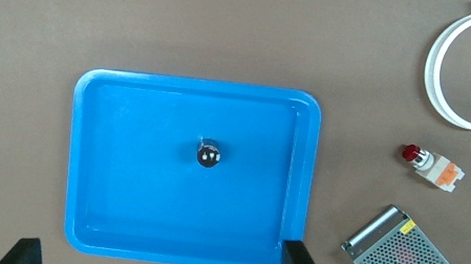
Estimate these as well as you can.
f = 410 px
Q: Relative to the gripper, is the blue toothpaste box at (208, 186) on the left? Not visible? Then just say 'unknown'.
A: unknown
Q: Find the tray and give the pixel. Not visible? Then just say 'unknown'.
A: (88, 167)
